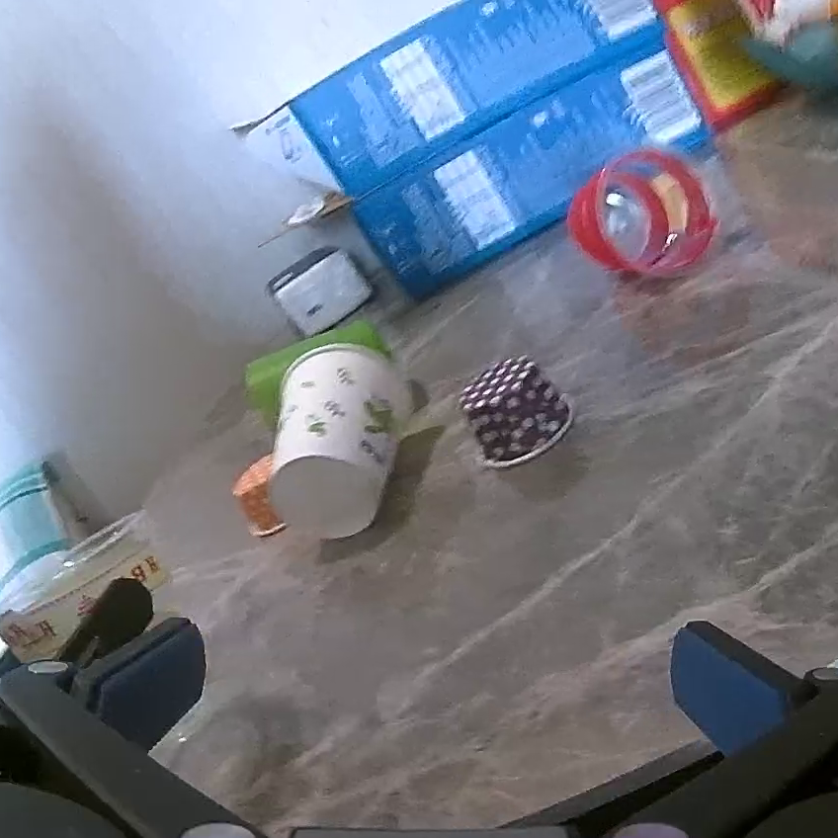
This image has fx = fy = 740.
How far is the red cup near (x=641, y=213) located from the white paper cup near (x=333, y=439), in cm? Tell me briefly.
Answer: Roughly 20.5 cm.
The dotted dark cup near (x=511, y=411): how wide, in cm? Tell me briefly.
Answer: I'd put it at 4.3 cm.
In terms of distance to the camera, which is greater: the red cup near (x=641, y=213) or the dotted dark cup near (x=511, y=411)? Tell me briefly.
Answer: The red cup is more distant.
